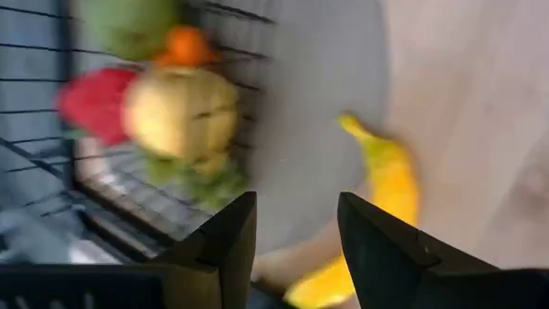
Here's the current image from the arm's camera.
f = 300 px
The photo places the surface at column 451, row 118 at a depth of 206 millimetres.
The photo places the surface at column 153, row 103 at a depth of 181 millimetres.
The surface at column 434, row 208 appears at a camera distance of 225 millimetres.
The actual distance between the surface at column 242, row 140 and the surface at column 434, row 208 is close to 172 millimetres.
